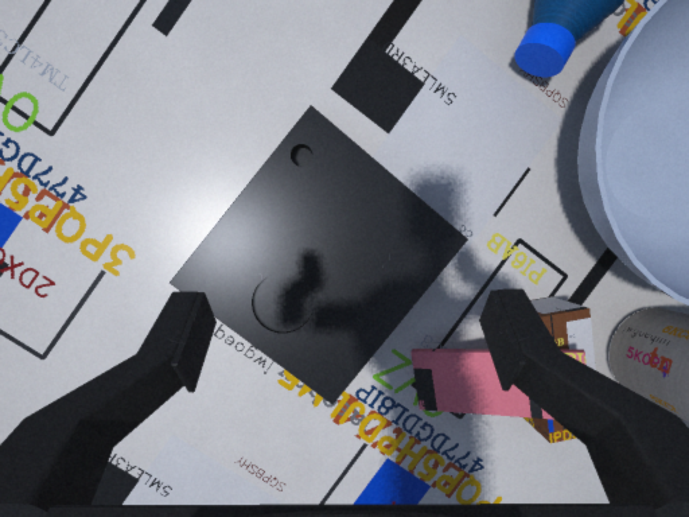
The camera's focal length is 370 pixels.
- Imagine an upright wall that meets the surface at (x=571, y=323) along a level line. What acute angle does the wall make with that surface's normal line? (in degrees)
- 0°.
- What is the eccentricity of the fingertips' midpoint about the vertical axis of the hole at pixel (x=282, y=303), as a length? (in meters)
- 0.040 m.
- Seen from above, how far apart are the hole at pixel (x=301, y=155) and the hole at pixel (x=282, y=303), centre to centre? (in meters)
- 0.094 m.
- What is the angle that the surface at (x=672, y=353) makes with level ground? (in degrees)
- 90°.
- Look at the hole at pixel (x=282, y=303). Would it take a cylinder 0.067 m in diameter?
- No.
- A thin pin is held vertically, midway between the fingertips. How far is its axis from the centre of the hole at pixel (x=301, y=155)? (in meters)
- 0.071 m.
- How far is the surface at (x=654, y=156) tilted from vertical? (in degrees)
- 90°.
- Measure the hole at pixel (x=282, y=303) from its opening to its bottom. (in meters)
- 0.003 m.
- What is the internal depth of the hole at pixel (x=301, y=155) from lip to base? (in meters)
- 0.012 m.
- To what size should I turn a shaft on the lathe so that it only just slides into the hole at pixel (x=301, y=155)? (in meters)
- 0.014 m.
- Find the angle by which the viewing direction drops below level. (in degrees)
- 84°.
